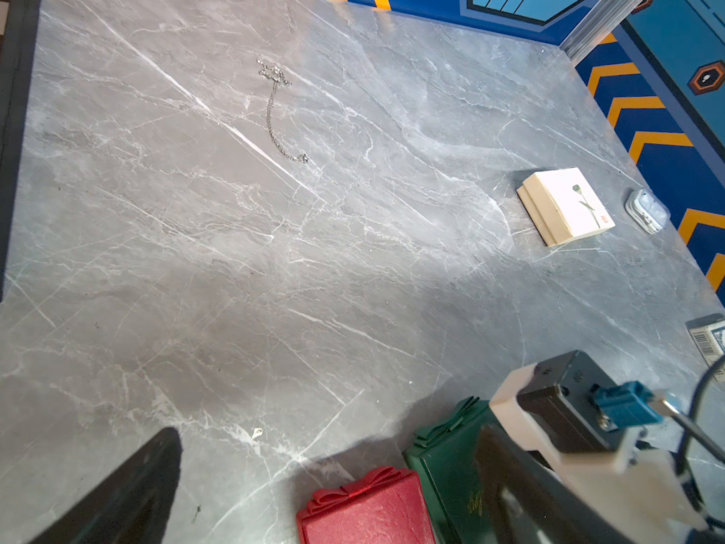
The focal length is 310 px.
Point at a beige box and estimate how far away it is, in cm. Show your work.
Pixel: (569, 215)
Edges: (544, 171), (582, 237)
Size in pixels = sqrt((582 - 544)^2 + (237 - 171)^2) = 76 px
True size ≈ 8.9 cm
Distance from the camera = focal length * true size / size in pixels = 310 * 8.9 / 76 = 36.3 cm
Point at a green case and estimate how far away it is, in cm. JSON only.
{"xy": [439, 457], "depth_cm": 22.2}
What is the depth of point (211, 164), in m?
0.294
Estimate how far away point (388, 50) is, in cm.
45.2
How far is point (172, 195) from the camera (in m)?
0.272
